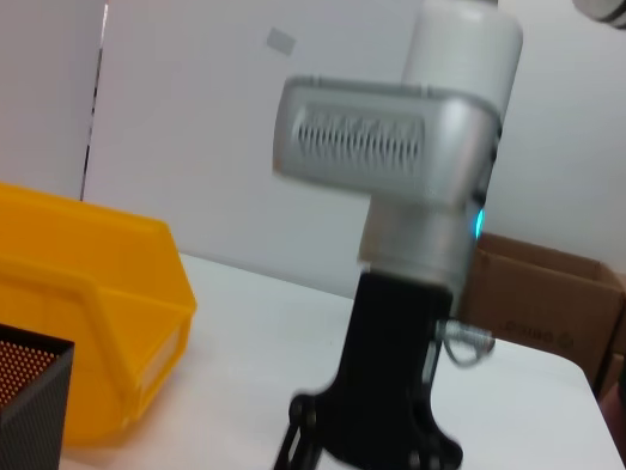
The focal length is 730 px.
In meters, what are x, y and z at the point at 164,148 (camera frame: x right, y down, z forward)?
(-0.170, -0.099, 0.839)

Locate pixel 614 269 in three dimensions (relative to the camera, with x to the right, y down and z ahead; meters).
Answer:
(1.187, 0.137, 2.888)

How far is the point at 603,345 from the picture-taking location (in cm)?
254.1

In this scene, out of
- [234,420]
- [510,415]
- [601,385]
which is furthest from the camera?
[601,385]

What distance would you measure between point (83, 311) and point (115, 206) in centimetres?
46.4

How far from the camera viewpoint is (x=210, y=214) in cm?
85.0

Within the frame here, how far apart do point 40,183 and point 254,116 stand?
0.782 feet

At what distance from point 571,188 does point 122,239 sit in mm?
2570

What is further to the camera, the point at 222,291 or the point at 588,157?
the point at 588,157

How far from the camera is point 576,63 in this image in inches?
106.67

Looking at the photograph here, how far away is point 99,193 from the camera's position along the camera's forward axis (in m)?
0.863

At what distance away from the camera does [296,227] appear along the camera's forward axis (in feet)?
2.752

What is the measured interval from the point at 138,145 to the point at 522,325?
6.693 ft

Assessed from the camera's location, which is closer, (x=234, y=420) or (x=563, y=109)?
(x=234, y=420)

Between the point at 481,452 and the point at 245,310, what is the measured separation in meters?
0.275

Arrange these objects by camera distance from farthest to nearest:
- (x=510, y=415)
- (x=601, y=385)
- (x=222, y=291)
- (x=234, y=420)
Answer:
(x=601, y=385)
(x=222, y=291)
(x=510, y=415)
(x=234, y=420)

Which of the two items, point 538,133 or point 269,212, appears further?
point 538,133

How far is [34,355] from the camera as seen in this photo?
35.9 cm

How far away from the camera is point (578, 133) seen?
277.9 centimetres

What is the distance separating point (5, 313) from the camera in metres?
0.428

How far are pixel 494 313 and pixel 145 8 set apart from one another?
2.062 m

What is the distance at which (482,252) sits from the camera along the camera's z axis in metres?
2.640

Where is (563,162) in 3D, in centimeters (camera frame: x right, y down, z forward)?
(96.1, -28.1, 281.5)
